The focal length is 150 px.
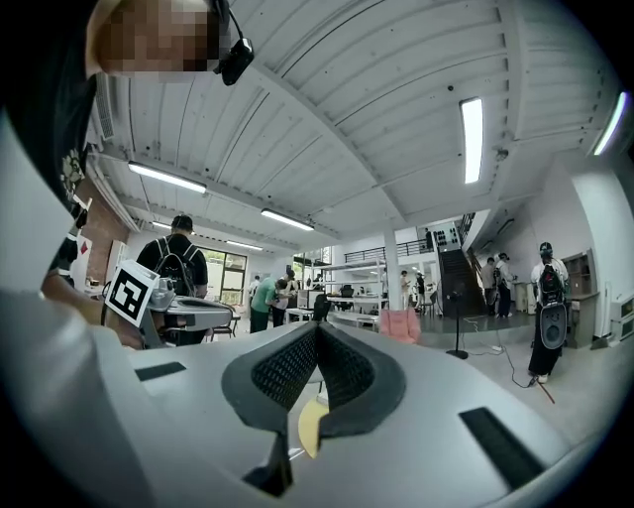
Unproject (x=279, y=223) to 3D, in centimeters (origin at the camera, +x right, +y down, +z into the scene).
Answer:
(-105.2, -72.0, 404.2)

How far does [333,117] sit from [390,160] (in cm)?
99.8

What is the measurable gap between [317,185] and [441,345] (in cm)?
391.4

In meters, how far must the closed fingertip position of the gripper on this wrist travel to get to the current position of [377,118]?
1.95

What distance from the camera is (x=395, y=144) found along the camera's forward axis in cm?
152.6

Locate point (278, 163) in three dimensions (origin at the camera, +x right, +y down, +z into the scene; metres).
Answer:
(-0.565, -1.250, 1.964)

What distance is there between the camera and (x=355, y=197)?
2739mm

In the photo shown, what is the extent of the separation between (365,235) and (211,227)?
4.39 meters

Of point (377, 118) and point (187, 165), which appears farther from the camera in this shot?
point (187, 165)

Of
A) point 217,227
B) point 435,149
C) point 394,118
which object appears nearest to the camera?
point 394,118

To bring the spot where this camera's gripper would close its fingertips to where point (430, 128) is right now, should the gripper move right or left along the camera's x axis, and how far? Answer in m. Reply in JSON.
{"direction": "right", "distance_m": 1.294}

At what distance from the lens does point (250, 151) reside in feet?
5.62

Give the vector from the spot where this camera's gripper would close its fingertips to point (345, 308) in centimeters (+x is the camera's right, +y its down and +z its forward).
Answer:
(97.0, 200.8, 497.9)

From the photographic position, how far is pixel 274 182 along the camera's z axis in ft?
7.80

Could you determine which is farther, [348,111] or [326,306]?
[326,306]

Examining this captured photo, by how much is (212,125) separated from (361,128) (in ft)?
5.67

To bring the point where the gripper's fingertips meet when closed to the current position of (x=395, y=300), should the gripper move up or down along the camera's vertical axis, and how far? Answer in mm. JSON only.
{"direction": "down", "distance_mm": 1036}

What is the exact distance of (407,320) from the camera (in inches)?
94.27

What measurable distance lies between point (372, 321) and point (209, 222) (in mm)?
4892

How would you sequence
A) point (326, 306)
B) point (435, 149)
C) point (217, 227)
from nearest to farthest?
point (435, 149) → point (326, 306) → point (217, 227)

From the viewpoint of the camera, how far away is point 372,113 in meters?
1.19

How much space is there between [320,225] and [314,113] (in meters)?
3.00

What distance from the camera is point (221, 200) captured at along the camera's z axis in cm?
283.9

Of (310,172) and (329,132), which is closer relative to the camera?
(329,132)

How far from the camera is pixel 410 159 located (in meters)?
1.71

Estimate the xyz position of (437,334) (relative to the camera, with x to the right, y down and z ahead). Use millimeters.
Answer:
(2449, 1745, 2367)

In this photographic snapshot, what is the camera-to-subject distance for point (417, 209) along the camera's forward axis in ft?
9.62
